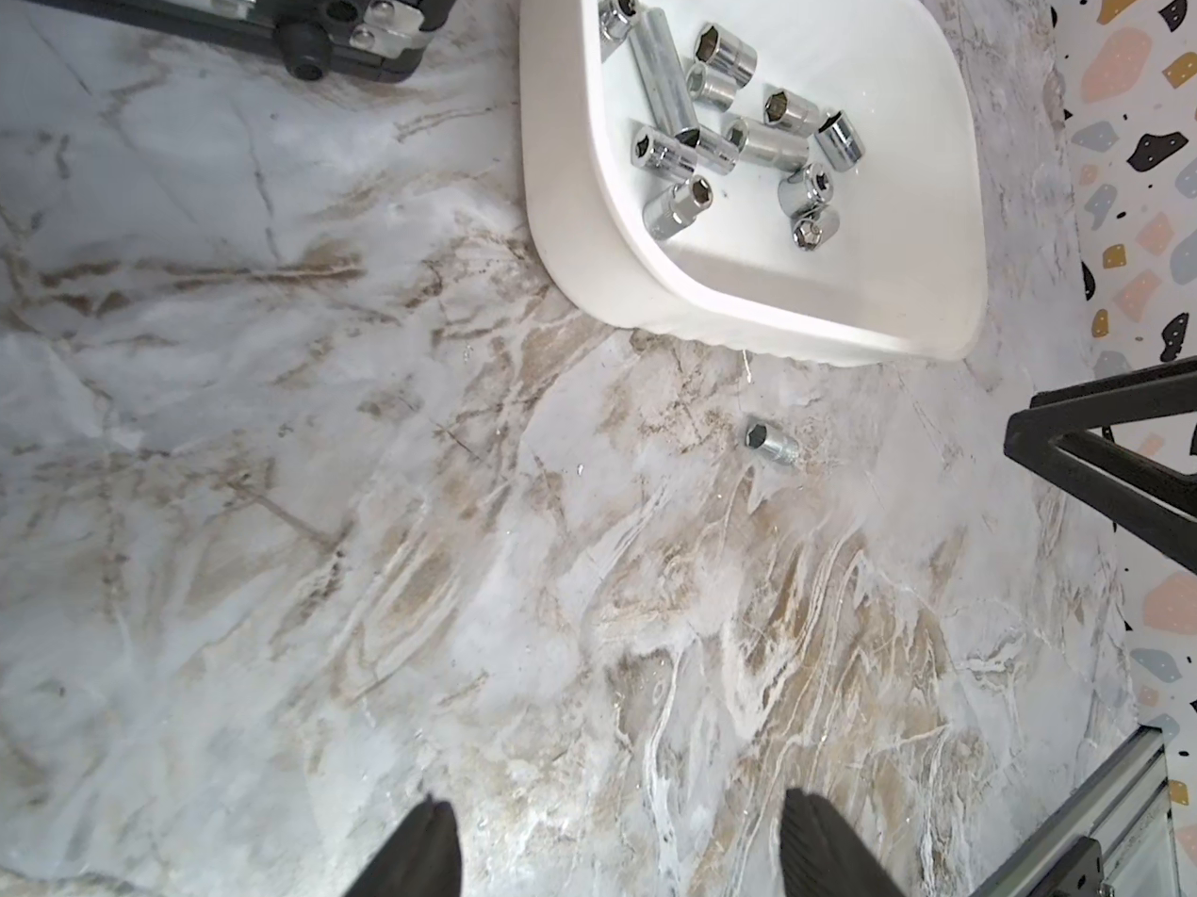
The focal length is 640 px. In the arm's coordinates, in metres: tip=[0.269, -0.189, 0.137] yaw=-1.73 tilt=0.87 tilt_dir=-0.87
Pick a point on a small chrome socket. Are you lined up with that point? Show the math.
Small chrome socket: pixel (838, 143)
Where the gripper would land, going straight down: (374, 701)
Offset right in the picture ≈ 0.223 m
Offset up in the picture ≈ 0.249 m
Picture right, in the arm's axes = (cos(yaw), sin(yaw)) = (cos(-1.73), sin(-1.73)) = (-0.159, -0.987)
Picture up, in the arm's axes = (-sin(yaw), cos(yaw)) = (0.987, -0.159)
Move = offset right · picture right + offset up · picture up = 0.223 · (-0.159, -0.987) + 0.249 · (0.987, -0.159) = (0.210, -0.260) m
Goal = tip + move = (0.269, -0.189) + (0.210, -0.260) = (0.479, -0.449) m
Length of the move = √(0.210² + (-0.260)²) = 0.334 m
Lined up (within 0.02 m)? 0.334 ≥ 0.02, so no
